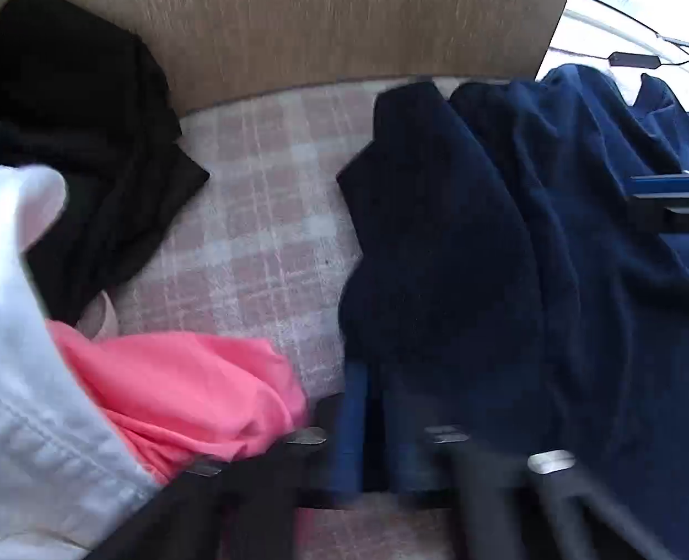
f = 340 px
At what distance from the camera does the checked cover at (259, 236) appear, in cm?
The camera is 12.5 cm from the checked cover at (259, 236).
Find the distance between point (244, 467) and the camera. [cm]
The depth is 6.6 cm.
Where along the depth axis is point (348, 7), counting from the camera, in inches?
4.3 in, roughly.
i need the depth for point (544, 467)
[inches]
I'd say 2.2 in.
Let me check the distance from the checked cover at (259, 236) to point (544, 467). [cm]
11.7 cm
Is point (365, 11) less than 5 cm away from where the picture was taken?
no
